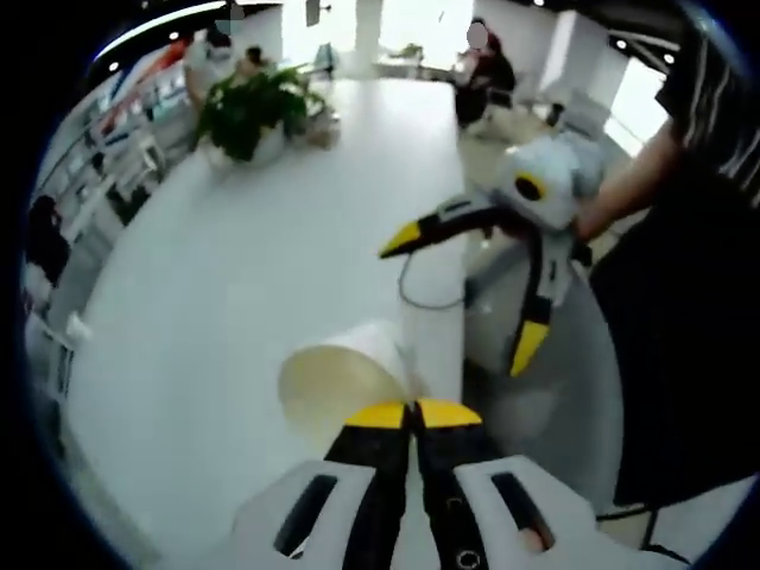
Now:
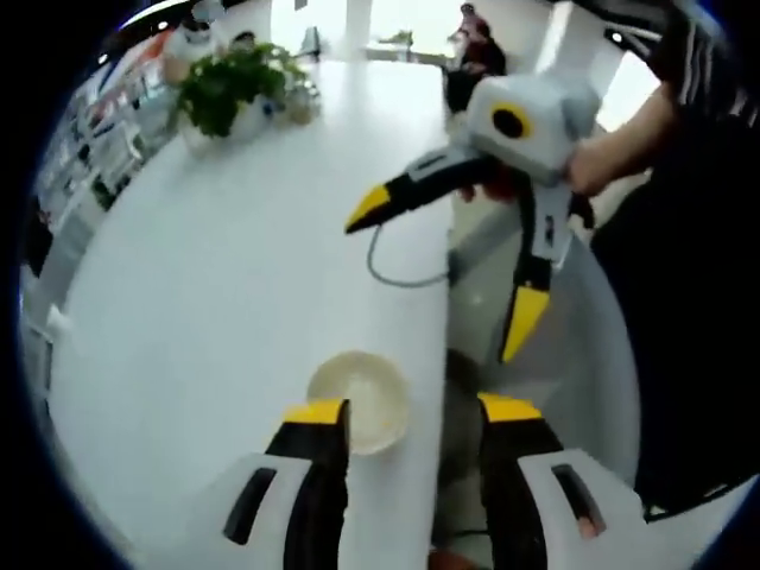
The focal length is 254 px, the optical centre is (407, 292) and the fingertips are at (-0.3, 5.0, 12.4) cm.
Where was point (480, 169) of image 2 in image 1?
[499, 215]
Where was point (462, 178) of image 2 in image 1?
[483, 221]
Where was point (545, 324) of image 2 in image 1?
[545, 348]
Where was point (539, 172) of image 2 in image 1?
[549, 228]
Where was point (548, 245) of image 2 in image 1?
[550, 285]
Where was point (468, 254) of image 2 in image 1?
[481, 279]
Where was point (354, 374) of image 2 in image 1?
[382, 381]
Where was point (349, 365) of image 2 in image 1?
[377, 373]
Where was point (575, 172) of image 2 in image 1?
[579, 223]
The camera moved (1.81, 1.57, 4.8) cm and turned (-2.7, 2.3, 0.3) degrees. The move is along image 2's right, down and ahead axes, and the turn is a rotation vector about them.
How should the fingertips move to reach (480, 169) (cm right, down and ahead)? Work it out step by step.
Same point in image 1: (499, 215)
Lens distortion: too large to triangulate
Depth by eye ≈ 18.2 cm
Right of the camera ≈ 5.9 cm
Down from the camera ≈ -10.0 cm
Offset = (right, down, depth) - fingertips = (5.9, -10.0, 18.2) - (-0.3, 5.0, 12.4) = (6.2, -15.0, 5.8) cm
Between the fingers? no
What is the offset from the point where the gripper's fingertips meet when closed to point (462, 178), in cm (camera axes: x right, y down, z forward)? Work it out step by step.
Same point in image 1: (483, 221)
Lens distortion: too large to triangulate
Depth by eye ≈ 18.7 cm
Right of the camera ≈ 4.5 cm
Down from the camera ≈ -9.2 cm
Offset = (right, down, depth) - fingertips = (4.5, -9.2, 18.7) - (-0.3, 5.0, 12.4) = (4.8, -14.2, 6.3) cm
Between the fingers? no
